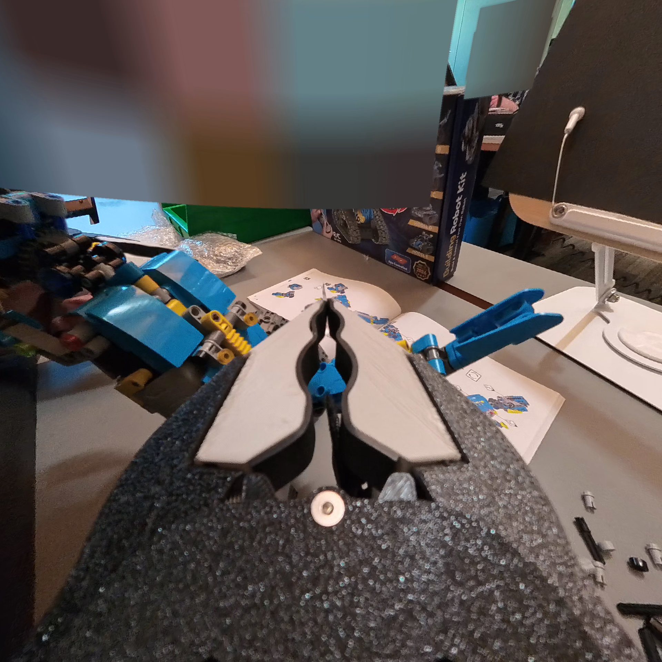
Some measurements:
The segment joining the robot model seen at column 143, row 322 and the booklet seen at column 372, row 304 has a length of 10.2 inches.
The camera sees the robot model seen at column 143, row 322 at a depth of 5.1 inches.
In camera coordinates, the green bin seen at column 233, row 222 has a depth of 21.0 inches.
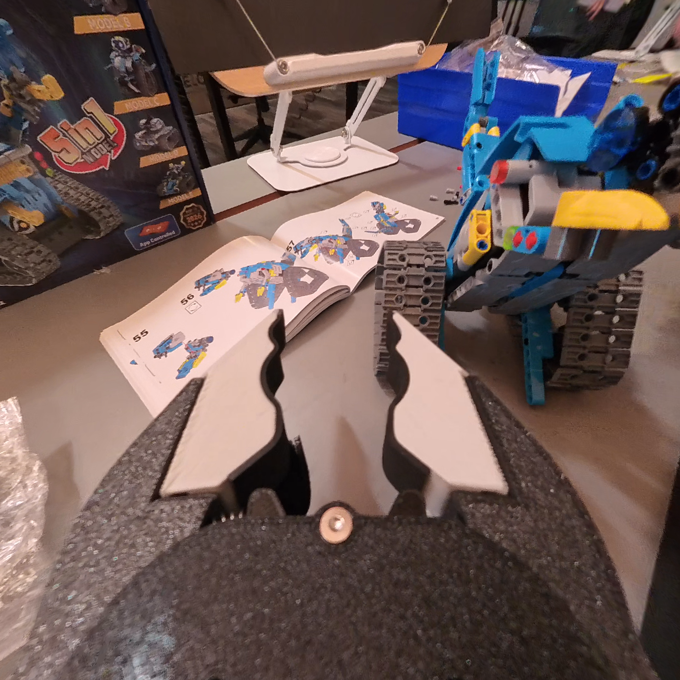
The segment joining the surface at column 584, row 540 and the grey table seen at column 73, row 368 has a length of 12.3 inches.
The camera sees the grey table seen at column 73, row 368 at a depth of 8.9 inches.
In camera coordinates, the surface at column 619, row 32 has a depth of 76.8 inches.
